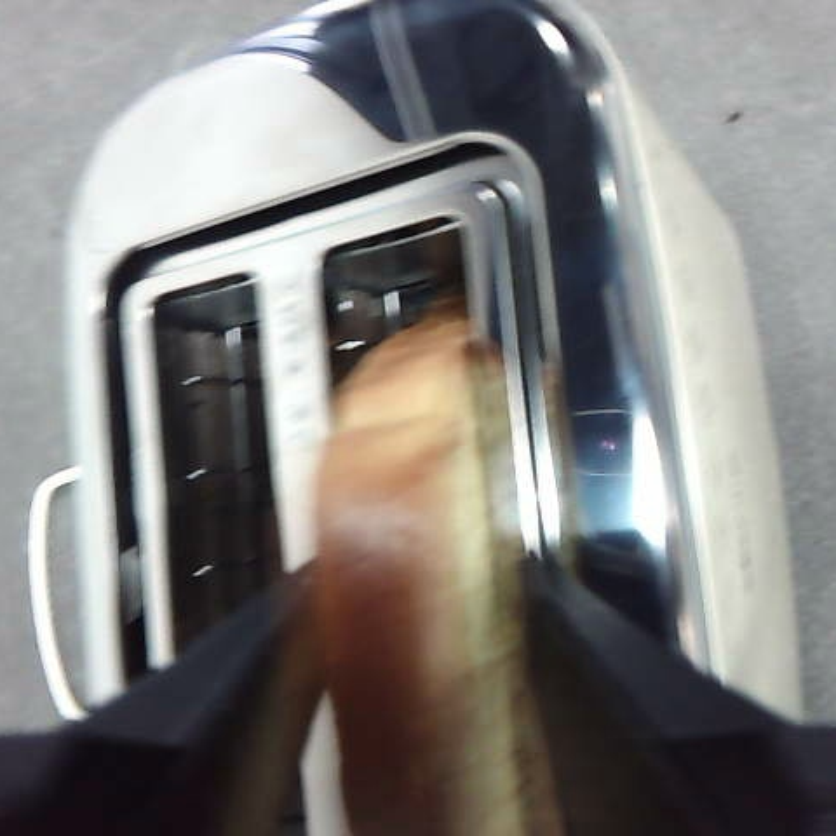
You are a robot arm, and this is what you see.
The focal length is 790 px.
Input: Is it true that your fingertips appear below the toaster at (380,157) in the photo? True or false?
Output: True.
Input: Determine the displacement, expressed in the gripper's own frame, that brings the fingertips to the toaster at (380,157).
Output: Go 0.9 cm to the left, 6.5 cm up and 6.1 cm forward.
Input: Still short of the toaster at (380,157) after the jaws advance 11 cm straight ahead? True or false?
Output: False
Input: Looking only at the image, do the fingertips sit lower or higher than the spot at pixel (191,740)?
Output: In the image, the fingertips appear higher than the spot at pixel (191,740).
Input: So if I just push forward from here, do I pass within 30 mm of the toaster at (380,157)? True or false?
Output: False
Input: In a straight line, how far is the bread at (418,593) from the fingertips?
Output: About 1.7 cm from the bread at (418,593).
